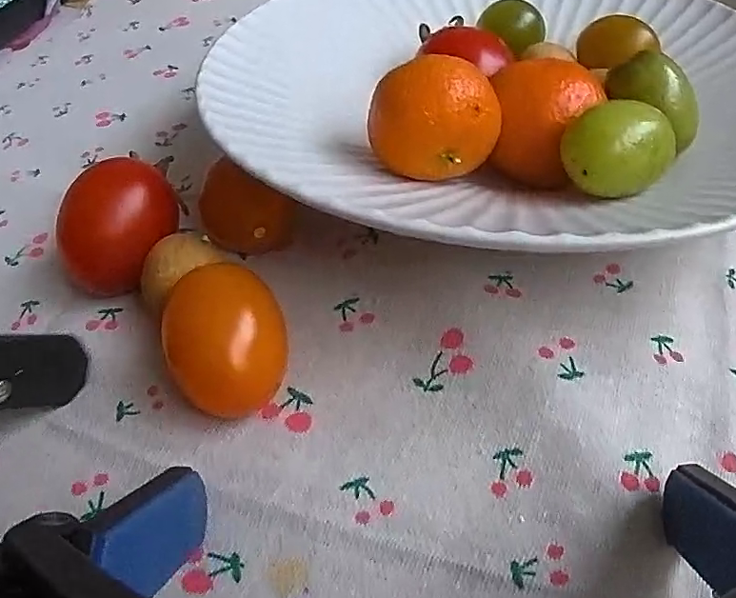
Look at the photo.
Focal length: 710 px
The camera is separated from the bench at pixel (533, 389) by 169 mm.
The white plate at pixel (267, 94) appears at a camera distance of 225 mm.
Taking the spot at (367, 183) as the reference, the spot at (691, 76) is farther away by 52 mm.
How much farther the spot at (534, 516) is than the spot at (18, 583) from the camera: 65 mm.
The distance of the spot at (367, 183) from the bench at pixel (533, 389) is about 70 mm.
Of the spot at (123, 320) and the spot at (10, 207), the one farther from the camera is the spot at (10, 207).
